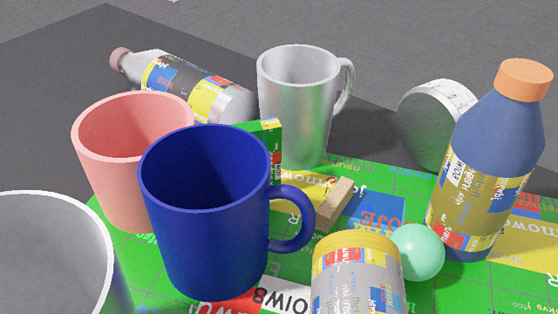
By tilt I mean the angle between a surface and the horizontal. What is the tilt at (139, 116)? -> 88 deg
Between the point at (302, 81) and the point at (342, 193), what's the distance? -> 12.3 centimeters
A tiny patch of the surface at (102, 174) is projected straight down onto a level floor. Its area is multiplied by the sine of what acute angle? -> 2 deg
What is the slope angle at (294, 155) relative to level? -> 86 deg
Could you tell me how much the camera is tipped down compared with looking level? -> 41 deg
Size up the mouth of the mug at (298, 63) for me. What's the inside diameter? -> 6.6 centimeters
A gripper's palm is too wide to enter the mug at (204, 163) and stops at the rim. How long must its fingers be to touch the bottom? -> 9.8 centimeters
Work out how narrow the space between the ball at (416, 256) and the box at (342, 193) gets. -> 4.9 centimeters
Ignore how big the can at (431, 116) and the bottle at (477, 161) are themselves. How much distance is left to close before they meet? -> 2.4 centimeters
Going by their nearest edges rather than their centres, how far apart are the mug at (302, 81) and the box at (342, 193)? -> 3.8 centimeters
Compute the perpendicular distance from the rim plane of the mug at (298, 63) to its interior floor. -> 9.5 centimeters
